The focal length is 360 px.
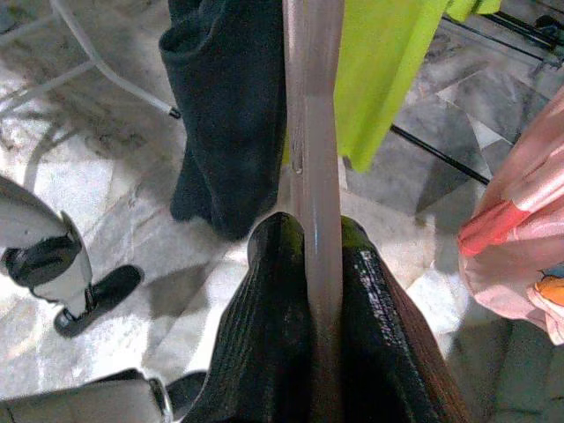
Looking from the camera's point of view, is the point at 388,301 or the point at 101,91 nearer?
the point at 388,301

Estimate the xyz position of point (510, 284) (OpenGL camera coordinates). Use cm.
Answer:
(34.1, -11.5, -51.8)

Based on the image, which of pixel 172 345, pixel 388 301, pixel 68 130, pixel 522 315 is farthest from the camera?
pixel 68 130

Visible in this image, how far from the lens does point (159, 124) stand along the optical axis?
3.115 feet

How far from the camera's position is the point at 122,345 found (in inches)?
27.97

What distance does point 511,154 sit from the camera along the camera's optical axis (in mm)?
537

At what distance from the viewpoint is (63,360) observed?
696 millimetres

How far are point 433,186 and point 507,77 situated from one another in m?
0.531

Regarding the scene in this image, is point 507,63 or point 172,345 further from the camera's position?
point 507,63

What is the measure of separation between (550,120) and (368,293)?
1.861 ft

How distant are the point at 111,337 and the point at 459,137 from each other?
102.0 cm

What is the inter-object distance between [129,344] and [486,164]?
1.001 metres

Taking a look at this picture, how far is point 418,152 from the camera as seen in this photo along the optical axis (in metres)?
0.990

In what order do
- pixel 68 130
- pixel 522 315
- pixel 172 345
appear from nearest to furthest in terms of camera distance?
pixel 522 315 → pixel 172 345 → pixel 68 130

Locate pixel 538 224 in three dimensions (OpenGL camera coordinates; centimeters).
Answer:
(35.9, -2.5, -48.9)

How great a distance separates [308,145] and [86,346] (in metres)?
0.800

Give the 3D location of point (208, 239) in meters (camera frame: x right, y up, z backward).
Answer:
(-0.165, -0.077, -0.825)

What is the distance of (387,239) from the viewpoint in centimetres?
86.9

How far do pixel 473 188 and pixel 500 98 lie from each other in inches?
14.30

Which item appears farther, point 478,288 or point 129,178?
point 129,178

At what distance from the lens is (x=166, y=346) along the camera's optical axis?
2.347 feet

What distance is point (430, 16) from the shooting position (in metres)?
0.511

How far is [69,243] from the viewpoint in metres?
0.477
